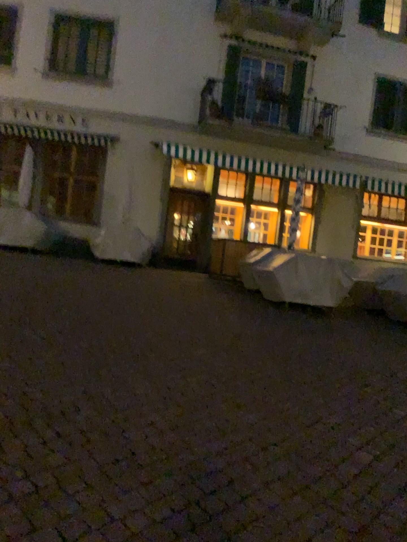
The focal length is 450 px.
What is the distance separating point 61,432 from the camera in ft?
7.91

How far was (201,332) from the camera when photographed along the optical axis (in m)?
4.75

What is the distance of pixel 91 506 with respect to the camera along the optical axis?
1.82 meters

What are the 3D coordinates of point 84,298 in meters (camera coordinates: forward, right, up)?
(4.96, -1.30, -0.37)

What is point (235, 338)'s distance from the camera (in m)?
4.83

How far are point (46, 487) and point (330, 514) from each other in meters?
1.25

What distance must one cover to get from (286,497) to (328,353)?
2880mm

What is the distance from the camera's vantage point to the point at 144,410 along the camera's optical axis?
110 inches

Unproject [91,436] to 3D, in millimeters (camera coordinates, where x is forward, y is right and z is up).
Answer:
(2410, -596, -915)

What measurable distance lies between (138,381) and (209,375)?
2.15 feet

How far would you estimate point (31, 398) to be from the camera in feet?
9.03

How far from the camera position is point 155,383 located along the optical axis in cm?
324

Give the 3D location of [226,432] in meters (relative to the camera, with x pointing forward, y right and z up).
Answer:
(2.68, 0.14, -0.99)

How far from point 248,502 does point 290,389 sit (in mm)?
1660

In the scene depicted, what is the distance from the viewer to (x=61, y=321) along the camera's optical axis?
161 inches

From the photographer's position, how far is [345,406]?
10.9 feet

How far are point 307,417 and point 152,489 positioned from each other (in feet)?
4.53
